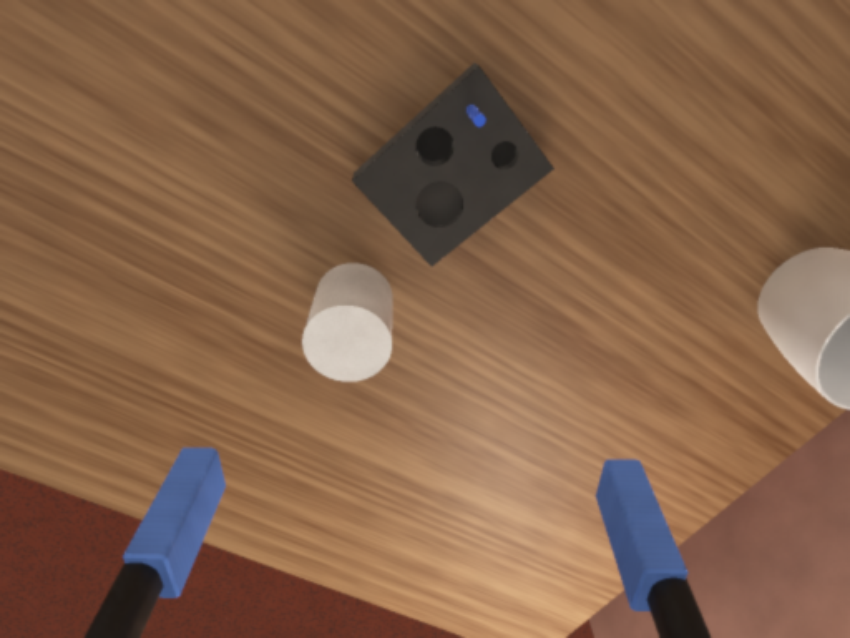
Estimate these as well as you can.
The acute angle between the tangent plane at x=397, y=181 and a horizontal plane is 0°.
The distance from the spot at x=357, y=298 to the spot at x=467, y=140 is 4 in.
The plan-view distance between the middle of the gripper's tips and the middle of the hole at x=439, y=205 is 1 in.
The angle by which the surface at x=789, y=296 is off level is 82°.
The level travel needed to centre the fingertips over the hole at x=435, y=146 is 1 in.
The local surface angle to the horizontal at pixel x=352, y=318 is 0°.
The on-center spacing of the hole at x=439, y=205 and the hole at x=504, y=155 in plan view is 2 in.
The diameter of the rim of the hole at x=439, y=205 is 1 in.
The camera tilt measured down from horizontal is 61°.
